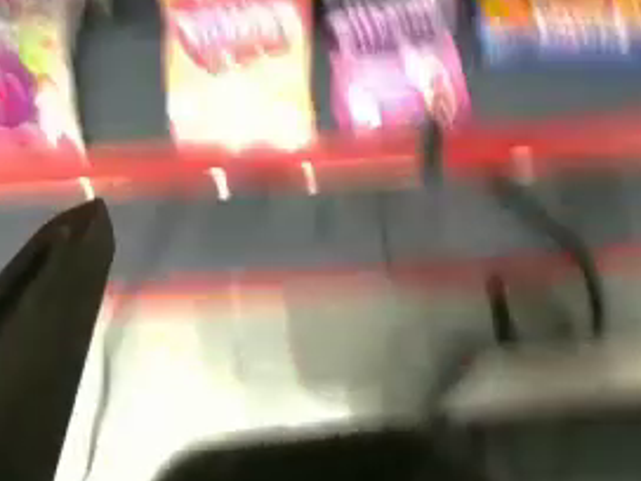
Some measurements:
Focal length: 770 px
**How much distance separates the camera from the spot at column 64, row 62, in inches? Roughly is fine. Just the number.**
24

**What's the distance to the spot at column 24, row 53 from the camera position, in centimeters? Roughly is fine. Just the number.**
62

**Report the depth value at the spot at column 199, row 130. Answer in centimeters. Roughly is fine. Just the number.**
63

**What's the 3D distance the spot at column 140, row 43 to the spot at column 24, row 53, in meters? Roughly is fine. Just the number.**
0.09

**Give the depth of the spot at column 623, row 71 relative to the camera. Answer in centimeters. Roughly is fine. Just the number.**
64

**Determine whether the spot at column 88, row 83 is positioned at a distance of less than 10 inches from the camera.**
No.

